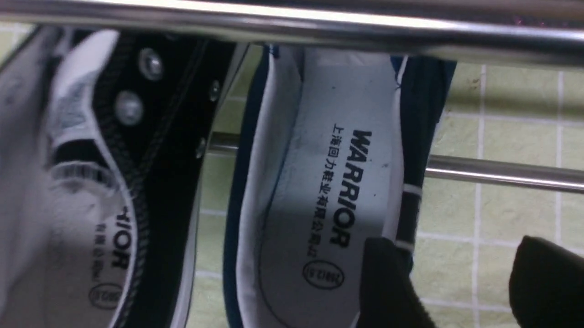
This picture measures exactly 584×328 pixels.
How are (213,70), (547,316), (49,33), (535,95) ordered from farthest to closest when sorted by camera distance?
(535,95)
(213,70)
(49,33)
(547,316)

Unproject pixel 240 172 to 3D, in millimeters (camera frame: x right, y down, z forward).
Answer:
(-18, 1, 136)

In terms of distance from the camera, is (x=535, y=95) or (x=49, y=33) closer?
(x=49, y=33)

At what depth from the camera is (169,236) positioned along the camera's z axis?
0.151 m

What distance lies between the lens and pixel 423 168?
143 millimetres

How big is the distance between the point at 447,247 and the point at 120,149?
8.22 inches

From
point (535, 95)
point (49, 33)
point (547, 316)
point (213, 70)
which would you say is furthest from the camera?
point (535, 95)

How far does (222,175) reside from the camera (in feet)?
0.918

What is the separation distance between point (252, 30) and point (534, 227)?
0.240 metres

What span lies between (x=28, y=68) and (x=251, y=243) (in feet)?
0.302

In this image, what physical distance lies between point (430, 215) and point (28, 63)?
224mm

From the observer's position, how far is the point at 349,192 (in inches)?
6.62

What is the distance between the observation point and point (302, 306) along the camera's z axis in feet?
0.531

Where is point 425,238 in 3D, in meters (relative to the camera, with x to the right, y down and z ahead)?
(0.083, 0.044, 0.260)

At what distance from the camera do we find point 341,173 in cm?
16.9

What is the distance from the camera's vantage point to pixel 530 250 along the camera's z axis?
4.33 inches

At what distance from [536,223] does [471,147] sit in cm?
6.0

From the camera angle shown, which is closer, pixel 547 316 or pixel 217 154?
pixel 547 316

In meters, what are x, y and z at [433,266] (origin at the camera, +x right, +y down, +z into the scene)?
(0.086, 0.061, 0.257)

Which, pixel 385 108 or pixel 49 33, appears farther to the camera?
pixel 385 108

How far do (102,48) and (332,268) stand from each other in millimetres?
112

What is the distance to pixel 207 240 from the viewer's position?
27.4cm

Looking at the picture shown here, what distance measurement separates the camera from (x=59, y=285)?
186mm
